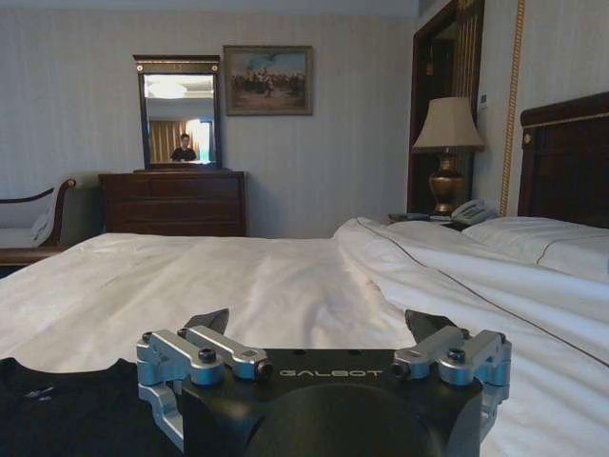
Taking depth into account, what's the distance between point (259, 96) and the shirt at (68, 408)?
3.28 meters.
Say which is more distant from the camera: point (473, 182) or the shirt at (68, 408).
Point (473, 182).
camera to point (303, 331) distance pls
0.69 meters.
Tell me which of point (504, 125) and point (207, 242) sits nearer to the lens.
Point (207, 242).
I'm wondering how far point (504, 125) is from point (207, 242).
1.79 meters.
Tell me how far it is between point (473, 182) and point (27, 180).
3.77 meters.
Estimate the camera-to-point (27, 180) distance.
3.39 meters.
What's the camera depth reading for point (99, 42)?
3.23 meters.
